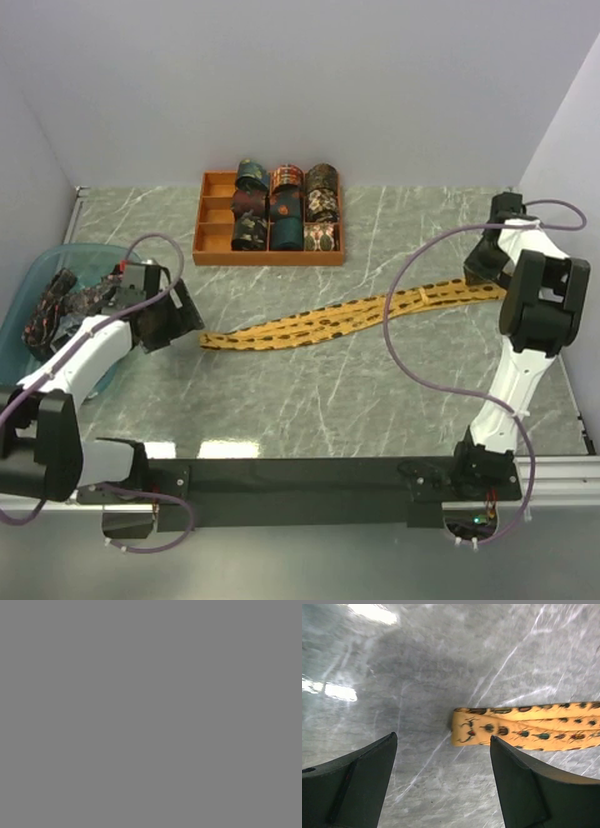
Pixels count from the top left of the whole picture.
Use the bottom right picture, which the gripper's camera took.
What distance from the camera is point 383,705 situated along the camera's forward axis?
17.7cm

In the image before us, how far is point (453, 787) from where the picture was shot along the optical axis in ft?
0.812

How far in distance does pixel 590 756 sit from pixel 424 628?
356mm

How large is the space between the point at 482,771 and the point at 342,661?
0.209 meters

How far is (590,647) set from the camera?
0.760 ft

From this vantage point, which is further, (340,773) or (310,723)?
(310,723)

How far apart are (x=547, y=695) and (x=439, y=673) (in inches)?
5.93

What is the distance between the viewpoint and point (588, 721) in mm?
277

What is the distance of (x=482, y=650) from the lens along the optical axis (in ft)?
0.615

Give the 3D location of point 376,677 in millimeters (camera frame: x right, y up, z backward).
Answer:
(-67, 36, -166)

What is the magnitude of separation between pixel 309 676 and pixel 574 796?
0.188 meters

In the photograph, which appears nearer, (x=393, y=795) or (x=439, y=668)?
(x=439, y=668)

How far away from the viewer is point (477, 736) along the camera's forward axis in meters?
0.210

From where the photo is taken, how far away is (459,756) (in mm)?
231

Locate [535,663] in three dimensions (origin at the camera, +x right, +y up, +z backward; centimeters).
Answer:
(10.1, 6.3, -21.4)

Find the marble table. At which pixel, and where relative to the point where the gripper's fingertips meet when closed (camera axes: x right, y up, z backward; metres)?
(419, 674), offset (-0.024, 0.059, -0.027)

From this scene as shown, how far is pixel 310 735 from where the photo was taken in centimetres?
16.6

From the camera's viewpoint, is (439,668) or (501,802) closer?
(501,802)

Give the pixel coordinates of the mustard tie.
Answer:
(525, 727)
